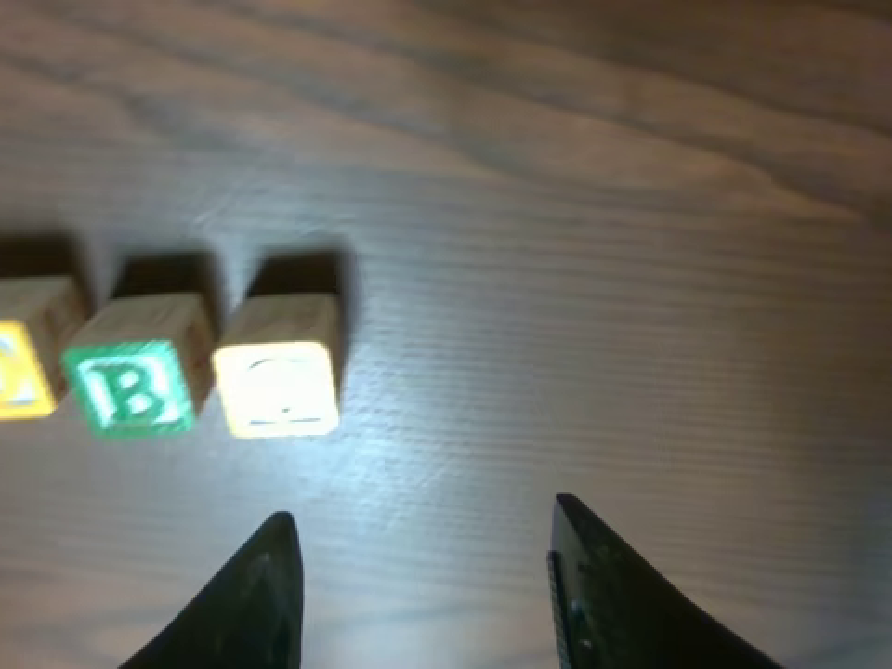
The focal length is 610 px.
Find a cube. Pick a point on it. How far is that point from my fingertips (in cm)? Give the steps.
Where the fingertips would meet: pixel (406, 552), depth ~ 9.5 cm
Cube: pixel (136, 355), depth ~ 15.9 cm
Forward = object depth - fingertip depth = 15.9 - 9.5 = 6.4 cm
Right of the fingertips ~ -7.2 cm
Down from the fingertips ~ -2.8 cm
Straight-line distance = sqrt(forward**2 + right**2 + down**2) = sqrt(6.4**2 + (-7.2)**2 + (-2.8)**2) = 10.0 cm
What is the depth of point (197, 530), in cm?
23.1
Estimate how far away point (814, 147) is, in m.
0.17
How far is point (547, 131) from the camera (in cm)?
16.2
